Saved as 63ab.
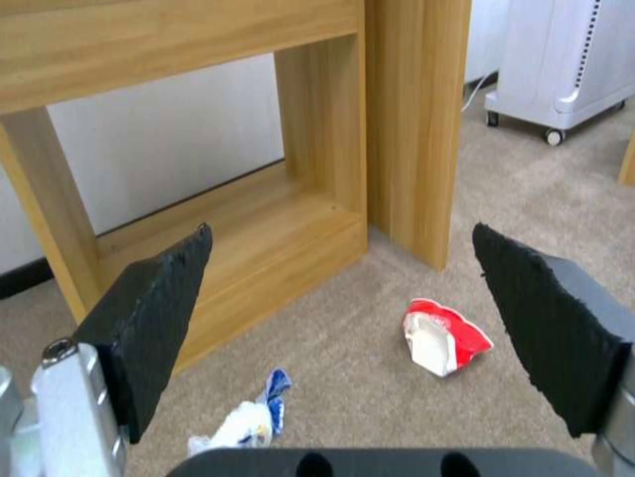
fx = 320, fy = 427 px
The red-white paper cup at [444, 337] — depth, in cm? 53.9
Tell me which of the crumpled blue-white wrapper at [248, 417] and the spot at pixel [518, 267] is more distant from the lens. crumpled blue-white wrapper at [248, 417]
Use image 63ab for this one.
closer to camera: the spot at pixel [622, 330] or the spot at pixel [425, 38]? spot at pixel [622, 330]
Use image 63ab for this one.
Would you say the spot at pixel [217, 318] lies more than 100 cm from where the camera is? No.
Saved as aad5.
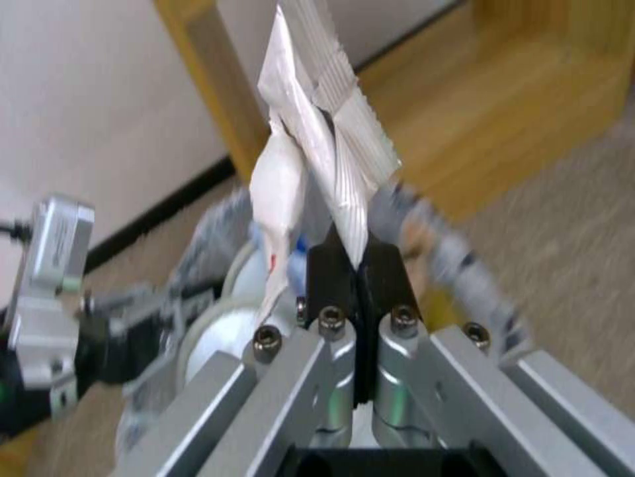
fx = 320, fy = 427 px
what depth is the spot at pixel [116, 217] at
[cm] 92.5
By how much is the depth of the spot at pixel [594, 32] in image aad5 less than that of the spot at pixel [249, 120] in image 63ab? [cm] 56.9
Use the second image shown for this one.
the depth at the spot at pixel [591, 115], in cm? 51.8
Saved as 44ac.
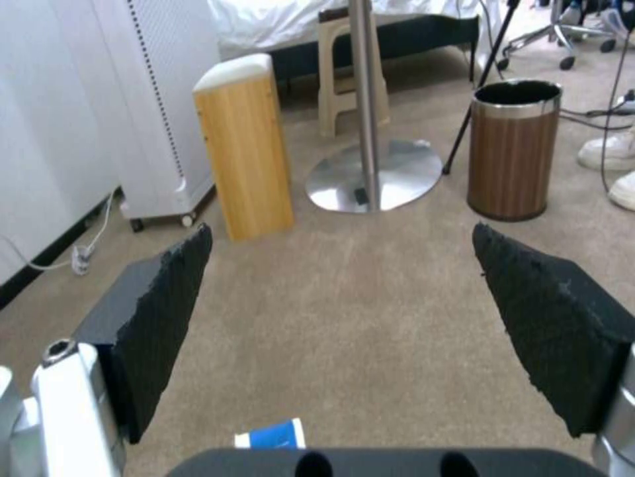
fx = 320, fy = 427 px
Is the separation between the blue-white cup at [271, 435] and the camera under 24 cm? No.
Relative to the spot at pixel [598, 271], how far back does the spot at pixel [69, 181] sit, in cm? 66.4
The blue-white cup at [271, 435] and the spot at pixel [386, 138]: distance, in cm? 126.9
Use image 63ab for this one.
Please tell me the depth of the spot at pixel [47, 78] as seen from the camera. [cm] 39.5
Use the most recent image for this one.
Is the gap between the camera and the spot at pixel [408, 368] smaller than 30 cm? No.
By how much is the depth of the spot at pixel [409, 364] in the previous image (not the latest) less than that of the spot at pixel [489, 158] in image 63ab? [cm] 102.7
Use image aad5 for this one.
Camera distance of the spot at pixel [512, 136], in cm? 52.2
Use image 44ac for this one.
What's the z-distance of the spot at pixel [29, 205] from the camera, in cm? 120.6
